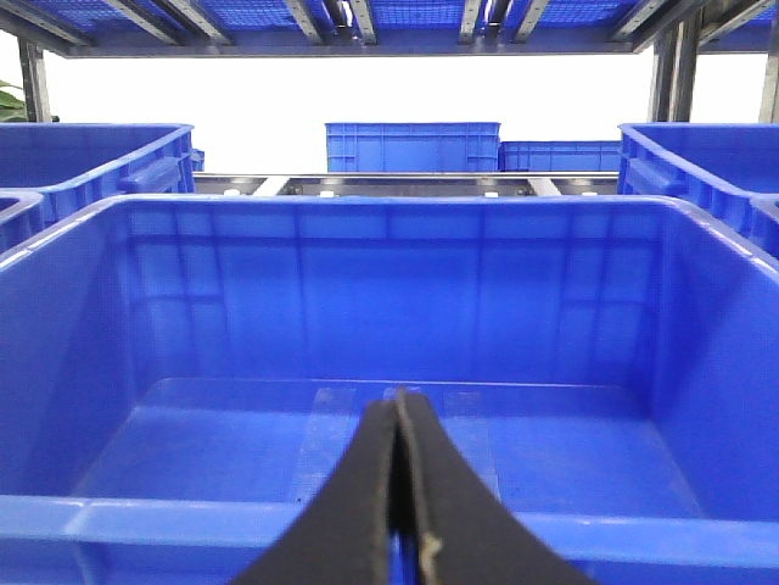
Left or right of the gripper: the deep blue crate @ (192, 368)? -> left
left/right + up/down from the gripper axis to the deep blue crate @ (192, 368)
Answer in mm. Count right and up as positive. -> [-169, -180]
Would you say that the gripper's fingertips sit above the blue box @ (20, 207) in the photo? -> no
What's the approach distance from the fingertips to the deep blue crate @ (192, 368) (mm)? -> 352
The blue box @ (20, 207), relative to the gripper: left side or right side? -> left
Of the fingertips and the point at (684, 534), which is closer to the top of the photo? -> the fingertips
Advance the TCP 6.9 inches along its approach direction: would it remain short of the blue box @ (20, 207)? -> yes
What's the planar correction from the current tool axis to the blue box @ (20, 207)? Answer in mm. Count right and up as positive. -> [-269, -34]
